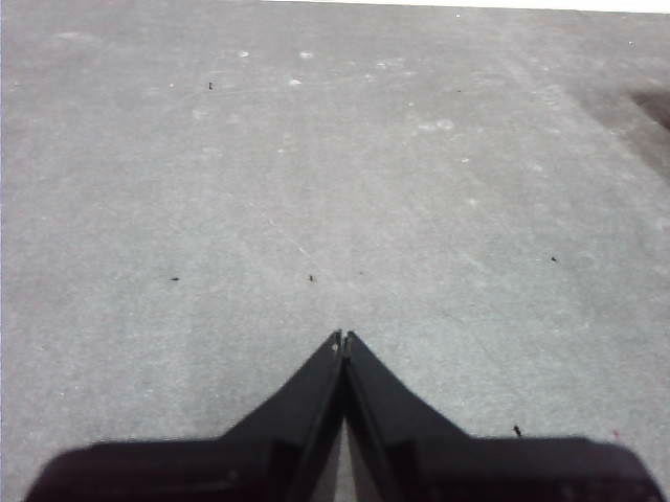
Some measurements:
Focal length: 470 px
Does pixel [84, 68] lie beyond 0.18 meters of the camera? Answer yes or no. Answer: Yes
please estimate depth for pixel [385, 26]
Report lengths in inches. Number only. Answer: 23.1
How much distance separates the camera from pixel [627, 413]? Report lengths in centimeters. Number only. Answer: 21.3
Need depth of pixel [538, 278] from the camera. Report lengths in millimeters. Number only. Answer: 274
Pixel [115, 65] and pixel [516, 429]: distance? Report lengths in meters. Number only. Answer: 0.457
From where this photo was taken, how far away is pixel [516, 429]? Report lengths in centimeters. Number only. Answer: 20.4
